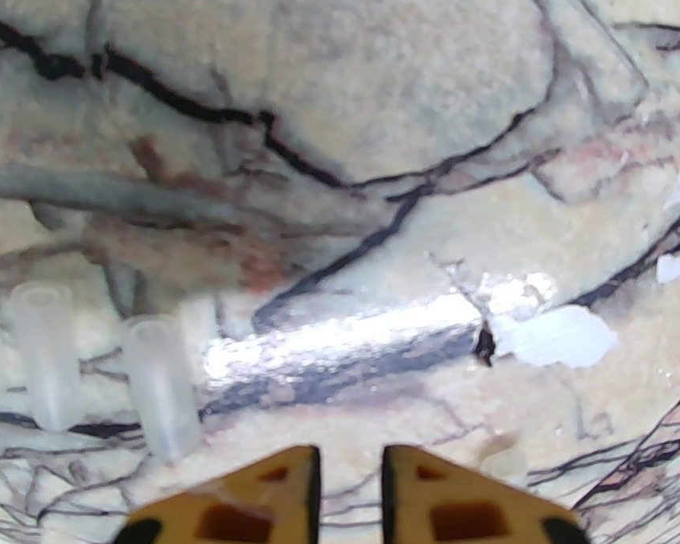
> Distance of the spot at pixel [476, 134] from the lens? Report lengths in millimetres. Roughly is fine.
119 mm
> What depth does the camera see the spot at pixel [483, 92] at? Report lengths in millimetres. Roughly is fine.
116 mm
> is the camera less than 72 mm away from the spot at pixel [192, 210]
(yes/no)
no
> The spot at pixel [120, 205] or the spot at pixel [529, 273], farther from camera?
the spot at pixel [529, 273]
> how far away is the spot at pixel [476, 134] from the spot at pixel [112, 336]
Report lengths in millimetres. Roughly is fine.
101 mm
